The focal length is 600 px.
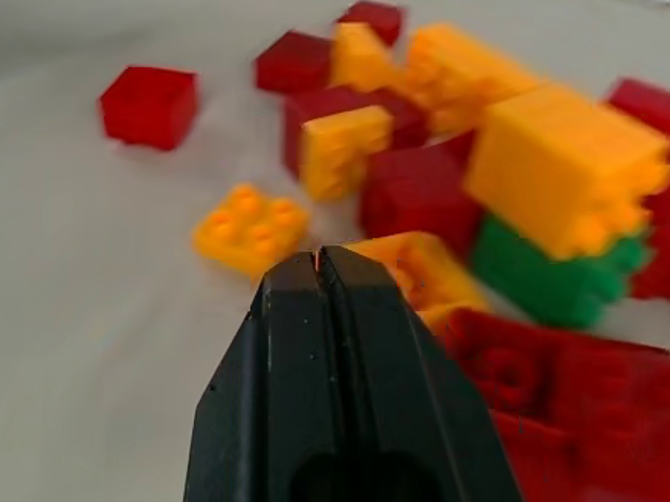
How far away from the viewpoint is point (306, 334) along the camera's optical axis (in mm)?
69

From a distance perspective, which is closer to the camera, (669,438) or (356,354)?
(356,354)

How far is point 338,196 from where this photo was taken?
0.758 feet

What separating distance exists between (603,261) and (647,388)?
38 mm

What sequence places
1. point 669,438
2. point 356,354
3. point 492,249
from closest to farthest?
point 356,354 < point 669,438 < point 492,249

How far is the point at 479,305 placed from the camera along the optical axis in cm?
18.0

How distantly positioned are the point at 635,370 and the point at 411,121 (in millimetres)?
125

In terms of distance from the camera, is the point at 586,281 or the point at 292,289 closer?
the point at 292,289

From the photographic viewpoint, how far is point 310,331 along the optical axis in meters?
0.069

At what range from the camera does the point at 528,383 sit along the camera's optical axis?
0.156 metres

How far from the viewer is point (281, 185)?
236mm

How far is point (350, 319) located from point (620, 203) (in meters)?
0.122

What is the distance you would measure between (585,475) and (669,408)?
30 mm

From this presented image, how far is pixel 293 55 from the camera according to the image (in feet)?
0.897

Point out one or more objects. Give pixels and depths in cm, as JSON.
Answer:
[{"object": "green block", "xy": [559, 276], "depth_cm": 18.3}]

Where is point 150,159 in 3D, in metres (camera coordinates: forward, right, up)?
(0.242, -0.076, 0.038)

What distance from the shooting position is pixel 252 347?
2.74 inches

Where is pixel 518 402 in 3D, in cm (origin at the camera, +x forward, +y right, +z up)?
(15.2, 4.5, -3.7)
